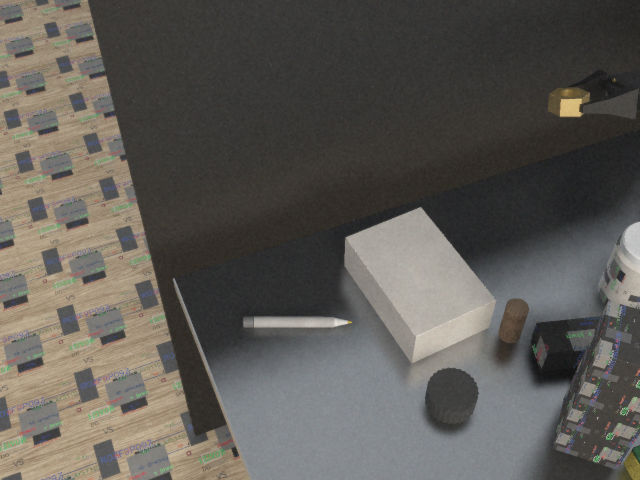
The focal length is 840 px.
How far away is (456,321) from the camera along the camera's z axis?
1008mm

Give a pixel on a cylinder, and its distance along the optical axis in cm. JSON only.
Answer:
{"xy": [513, 320], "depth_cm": 101.4}

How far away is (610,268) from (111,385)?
110.2cm

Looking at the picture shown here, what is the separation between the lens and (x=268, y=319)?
1.057 metres

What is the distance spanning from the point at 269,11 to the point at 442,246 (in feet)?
1.193

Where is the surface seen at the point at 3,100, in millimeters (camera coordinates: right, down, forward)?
(-883, -389, 2334)

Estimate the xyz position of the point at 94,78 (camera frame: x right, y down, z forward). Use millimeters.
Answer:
(-646, -463, 2396)

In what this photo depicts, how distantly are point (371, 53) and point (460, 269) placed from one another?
314mm

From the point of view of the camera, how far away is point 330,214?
1.335 metres

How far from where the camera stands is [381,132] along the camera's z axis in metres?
1.241

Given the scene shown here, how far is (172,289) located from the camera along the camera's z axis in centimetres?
131.3

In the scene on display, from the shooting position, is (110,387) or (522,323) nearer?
(522,323)

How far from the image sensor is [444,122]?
128.2 cm

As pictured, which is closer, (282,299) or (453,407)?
(453,407)

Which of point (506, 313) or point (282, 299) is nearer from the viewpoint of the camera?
point (506, 313)

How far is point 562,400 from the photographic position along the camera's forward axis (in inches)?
39.37

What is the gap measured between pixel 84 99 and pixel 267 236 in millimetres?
1239

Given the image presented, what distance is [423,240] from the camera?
1.080 m
